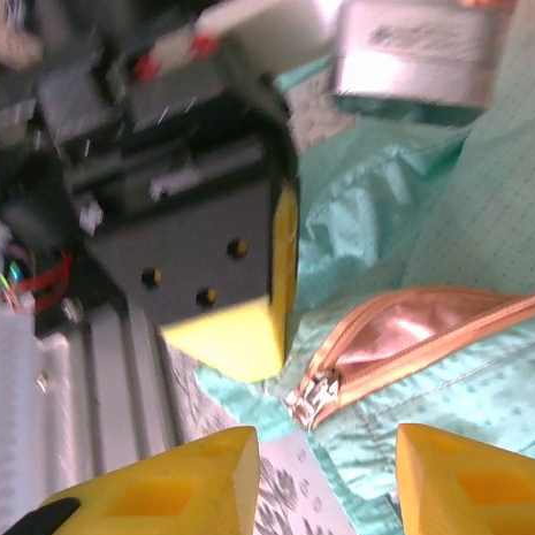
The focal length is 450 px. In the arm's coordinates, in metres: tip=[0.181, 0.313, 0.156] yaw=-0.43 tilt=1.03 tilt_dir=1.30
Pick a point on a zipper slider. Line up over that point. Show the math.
Zipper slider: pixel (307, 399)
Going straight down, the gripper lands at: (375, 487)
Gap right in the image ≈ -0.019 m
Gap up in the image ≈ 0.027 m
Image right, in the arm's axes = (cos(yaw), sin(yaw)) = (cos(-0.43), sin(-0.43)) = (0.909, -0.417)
Image up, in the arm's axes = (-sin(yaw), cos(yaw)) = (0.417, 0.909)
Move = gap right × image right + gap up × image up = -0.019 × (0.909, -0.417) + 0.027 × (0.417, 0.909) = (-0.006, 0.032) m
New position = tip + move = (0.181, 0.313) + (-0.006, 0.032) = (0.175, 0.345) m
Length of the move = √((-0.006)² + 0.032²) = 0.033 m
Lined up to begin with (within 0.02 m)? 0.033 ≥ 0.02, so no
